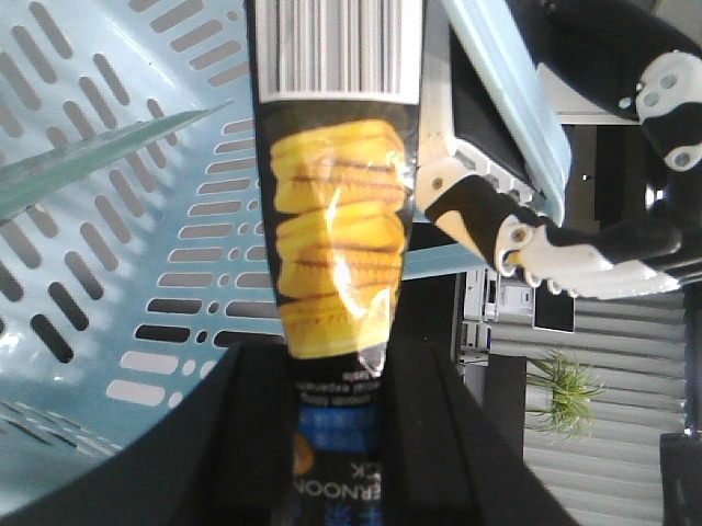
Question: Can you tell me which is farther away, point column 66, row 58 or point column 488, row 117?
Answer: Between point column 66, row 58 and point column 488, row 117, the object deeper in the scene is point column 66, row 58.

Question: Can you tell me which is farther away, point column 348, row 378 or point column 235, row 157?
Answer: Between point column 348, row 378 and point column 235, row 157, the object deeper in the scene is point column 235, row 157.

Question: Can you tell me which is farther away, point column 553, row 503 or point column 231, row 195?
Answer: Between point column 553, row 503 and point column 231, row 195, the object deeper in the scene is point column 231, row 195.

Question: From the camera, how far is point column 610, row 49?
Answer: The distance from the camera to point column 610, row 49 comes out to 183 mm.

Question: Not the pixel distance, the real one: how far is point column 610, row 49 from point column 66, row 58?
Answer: From point column 610, row 49 to point column 66, row 58 it is 272 mm.

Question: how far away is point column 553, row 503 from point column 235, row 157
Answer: The Euclidean distance from point column 235, row 157 to point column 553, row 503 measures 332 mm.

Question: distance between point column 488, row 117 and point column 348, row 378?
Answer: Between point column 488, row 117 and point column 348, row 378, the distance is 114 mm.

